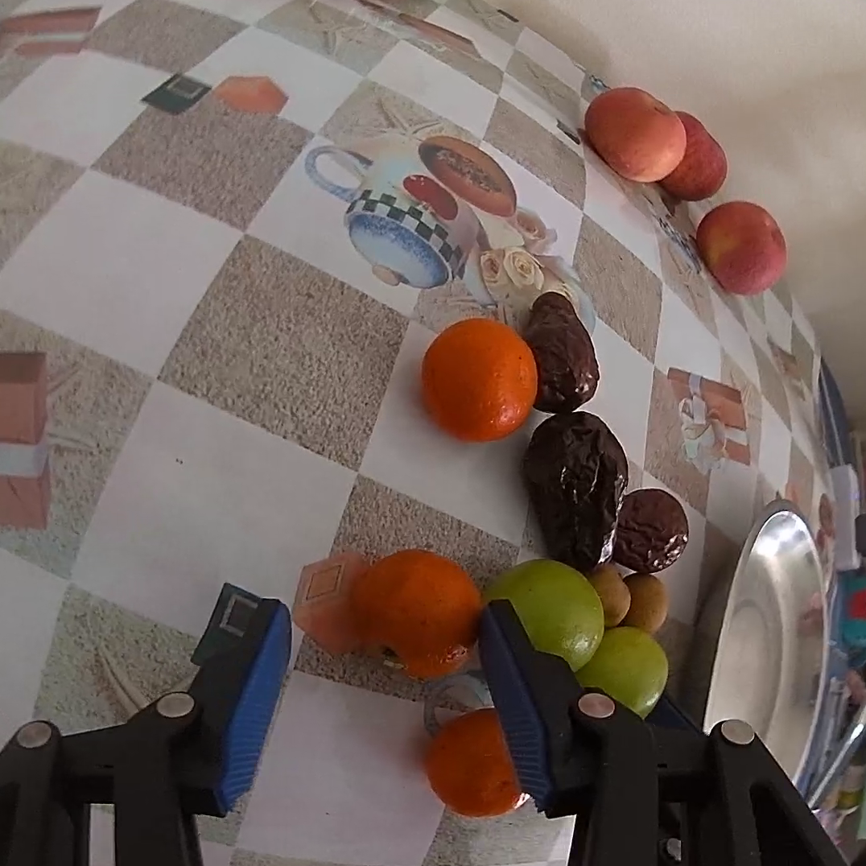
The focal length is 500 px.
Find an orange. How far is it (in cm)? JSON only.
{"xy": [476, 369], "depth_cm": 14.0}
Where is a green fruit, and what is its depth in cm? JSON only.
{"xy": [557, 605], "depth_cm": 13.4}
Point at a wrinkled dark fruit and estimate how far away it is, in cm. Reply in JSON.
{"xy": [575, 460], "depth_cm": 15.1}
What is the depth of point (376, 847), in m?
0.129
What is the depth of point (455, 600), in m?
0.121
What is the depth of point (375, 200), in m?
0.170
